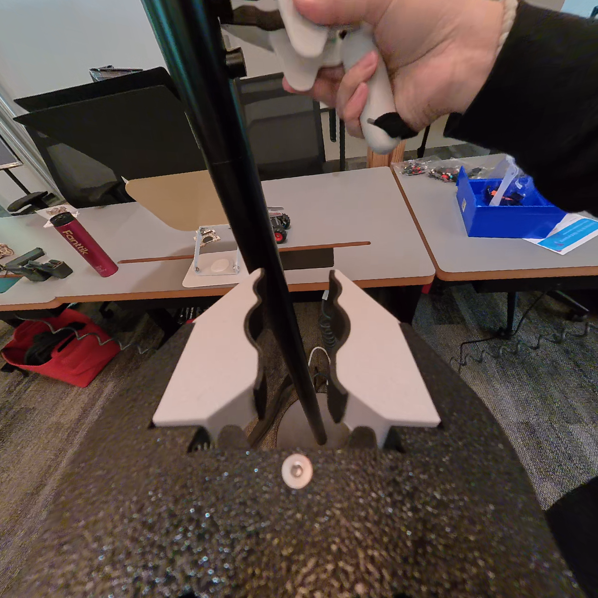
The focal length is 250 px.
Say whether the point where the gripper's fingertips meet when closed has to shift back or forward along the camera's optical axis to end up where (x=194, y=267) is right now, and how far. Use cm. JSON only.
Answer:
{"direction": "forward", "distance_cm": 63.7}

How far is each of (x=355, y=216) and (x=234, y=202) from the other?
72.5cm

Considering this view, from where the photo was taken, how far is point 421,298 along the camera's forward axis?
5.063 feet

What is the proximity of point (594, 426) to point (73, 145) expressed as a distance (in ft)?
6.163

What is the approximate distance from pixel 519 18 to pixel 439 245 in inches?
25.29

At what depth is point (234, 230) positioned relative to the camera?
0.299 m

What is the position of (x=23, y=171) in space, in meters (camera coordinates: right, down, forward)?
(-3.718, -1.727, 3.390)

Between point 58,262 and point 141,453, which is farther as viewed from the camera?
point 58,262

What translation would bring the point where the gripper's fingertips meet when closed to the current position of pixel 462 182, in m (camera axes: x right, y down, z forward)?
(0.541, -0.371, 0.675)

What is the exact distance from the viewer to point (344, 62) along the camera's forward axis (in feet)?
0.674

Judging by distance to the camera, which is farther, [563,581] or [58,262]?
[58,262]

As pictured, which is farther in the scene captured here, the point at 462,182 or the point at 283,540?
the point at 462,182

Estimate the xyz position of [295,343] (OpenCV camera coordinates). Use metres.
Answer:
(-0.008, 0.085, 0.486)

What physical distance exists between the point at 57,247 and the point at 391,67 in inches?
58.68

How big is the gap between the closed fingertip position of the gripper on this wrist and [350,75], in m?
0.168

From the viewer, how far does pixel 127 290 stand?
2.667ft

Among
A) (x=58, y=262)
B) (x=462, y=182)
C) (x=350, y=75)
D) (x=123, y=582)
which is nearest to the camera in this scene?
(x=123, y=582)

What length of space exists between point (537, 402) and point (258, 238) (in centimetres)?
141.7

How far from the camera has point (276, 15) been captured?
0.199 meters

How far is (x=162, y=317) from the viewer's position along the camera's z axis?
4.589 ft

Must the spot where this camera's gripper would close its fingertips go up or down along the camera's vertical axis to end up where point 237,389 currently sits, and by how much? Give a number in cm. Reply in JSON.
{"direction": "down", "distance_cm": 4.0}

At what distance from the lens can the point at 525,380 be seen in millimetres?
1140

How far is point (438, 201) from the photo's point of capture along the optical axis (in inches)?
35.62

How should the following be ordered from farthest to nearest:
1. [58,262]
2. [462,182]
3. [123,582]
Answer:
[58,262]
[462,182]
[123,582]

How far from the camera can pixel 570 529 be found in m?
0.303

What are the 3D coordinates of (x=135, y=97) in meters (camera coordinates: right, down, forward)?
(-0.253, -0.311, 0.387)

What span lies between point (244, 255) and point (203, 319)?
24.1cm
